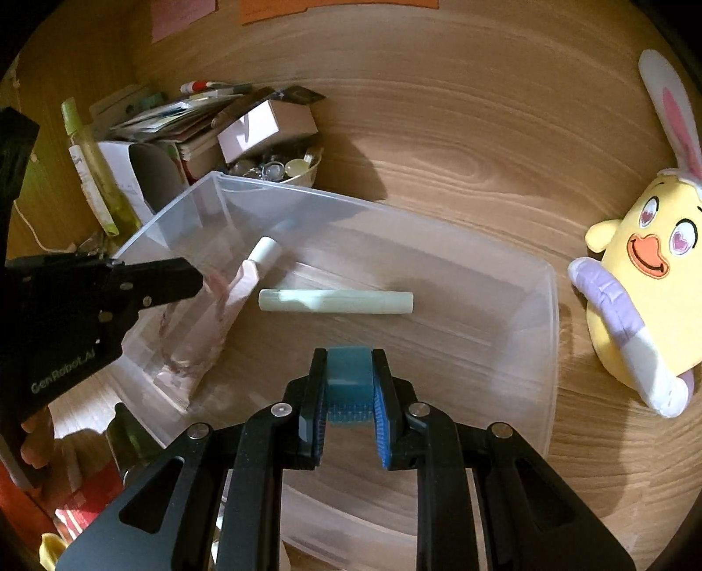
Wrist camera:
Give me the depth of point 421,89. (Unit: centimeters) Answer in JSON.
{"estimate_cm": 18.1}

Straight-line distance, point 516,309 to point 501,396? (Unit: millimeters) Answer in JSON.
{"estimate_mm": 58}

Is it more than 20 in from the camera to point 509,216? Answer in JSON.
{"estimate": false}

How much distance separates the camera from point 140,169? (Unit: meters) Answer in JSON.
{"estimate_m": 0.178}

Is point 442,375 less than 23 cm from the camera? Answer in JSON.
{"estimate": true}

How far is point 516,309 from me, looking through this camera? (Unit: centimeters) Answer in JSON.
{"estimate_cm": 15.2}

